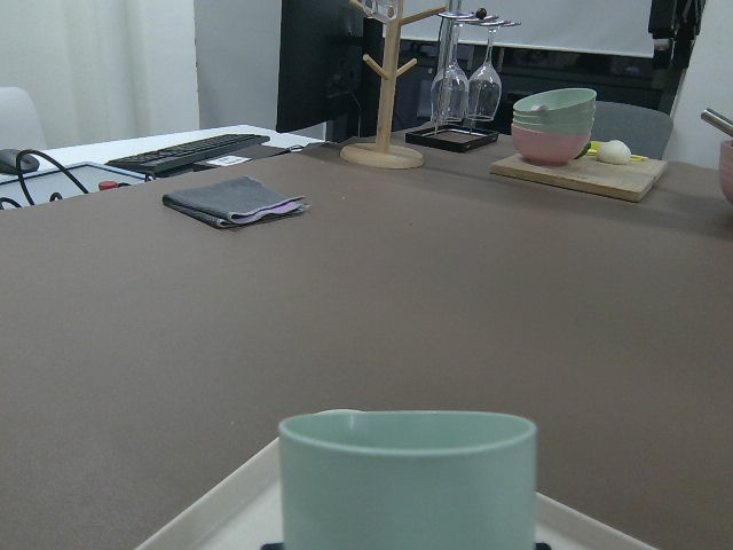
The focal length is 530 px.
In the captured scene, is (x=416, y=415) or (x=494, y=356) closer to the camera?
(x=416, y=415)

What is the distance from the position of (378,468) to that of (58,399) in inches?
9.66

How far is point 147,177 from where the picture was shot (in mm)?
982

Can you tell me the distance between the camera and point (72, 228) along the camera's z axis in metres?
0.534

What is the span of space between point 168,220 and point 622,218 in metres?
0.572

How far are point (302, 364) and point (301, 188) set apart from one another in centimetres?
43.1

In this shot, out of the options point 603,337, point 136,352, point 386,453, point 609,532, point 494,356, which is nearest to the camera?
point 386,453

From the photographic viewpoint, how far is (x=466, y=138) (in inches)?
46.19

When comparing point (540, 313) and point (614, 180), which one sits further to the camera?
point (614, 180)

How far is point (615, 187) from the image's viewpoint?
80.5 centimetres

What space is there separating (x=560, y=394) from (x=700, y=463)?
0.266 ft

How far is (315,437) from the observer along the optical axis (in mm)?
183

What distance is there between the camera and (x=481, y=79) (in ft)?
3.741

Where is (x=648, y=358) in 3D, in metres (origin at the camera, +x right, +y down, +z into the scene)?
(0.204, 0.058, 0.386)

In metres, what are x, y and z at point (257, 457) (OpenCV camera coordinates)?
(-0.052, 0.085, 0.252)

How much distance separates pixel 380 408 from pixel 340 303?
0.444 feet

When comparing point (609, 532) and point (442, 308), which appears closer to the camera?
point (609, 532)

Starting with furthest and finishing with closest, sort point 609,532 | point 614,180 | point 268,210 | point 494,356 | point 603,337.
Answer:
point 614,180
point 268,210
point 603,337
point 494,356
point 609,532

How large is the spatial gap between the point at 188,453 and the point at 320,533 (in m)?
0.159

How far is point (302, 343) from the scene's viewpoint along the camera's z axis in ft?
1.214

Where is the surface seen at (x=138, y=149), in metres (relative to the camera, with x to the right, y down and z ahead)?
(-0.551, -0.309, 1.281)

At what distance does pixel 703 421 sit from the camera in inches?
12.65

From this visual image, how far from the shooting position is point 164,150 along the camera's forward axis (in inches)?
48.69
